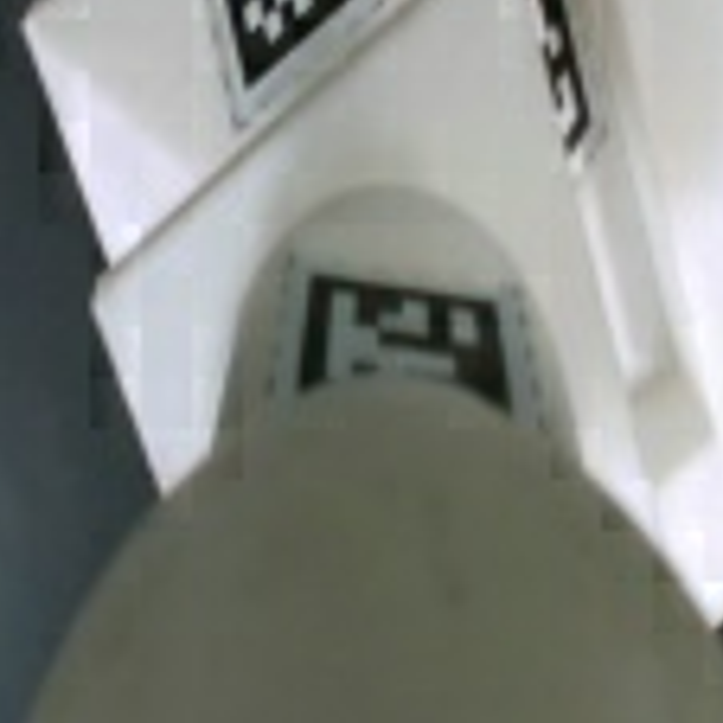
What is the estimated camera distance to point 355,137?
11.9 cm

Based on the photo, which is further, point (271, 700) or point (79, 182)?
point (79, 182)

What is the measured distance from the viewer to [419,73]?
118mm

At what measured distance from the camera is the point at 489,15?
0.12m

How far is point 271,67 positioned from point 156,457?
46 mm

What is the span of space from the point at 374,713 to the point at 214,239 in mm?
62

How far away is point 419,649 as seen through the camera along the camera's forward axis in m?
0.07

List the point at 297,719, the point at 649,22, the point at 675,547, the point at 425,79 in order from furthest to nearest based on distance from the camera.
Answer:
the point at 675,547 → the point at 649,22 → the point at 425,79 → the point at 297,719

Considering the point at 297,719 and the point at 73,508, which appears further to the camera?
the point at 73,508

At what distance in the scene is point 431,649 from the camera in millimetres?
66

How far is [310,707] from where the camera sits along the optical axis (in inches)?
2.53

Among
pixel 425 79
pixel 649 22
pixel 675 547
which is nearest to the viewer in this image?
pixel 425 79

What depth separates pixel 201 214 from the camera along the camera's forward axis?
0.393 ft

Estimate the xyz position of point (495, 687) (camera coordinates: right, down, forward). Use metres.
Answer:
(0.009, 0.012, 0.065)

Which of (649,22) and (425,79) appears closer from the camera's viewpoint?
(425,79)

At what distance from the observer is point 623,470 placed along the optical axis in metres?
0.14

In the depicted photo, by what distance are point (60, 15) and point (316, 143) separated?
0.07m

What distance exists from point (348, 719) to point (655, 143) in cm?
11.2

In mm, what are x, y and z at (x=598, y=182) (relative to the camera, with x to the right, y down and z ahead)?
(41, -17, 177)

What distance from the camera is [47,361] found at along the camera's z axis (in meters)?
0.19

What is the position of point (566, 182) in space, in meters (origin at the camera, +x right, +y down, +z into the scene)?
(0.025, -0.012, 0.124)

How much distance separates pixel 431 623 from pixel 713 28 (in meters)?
0.11
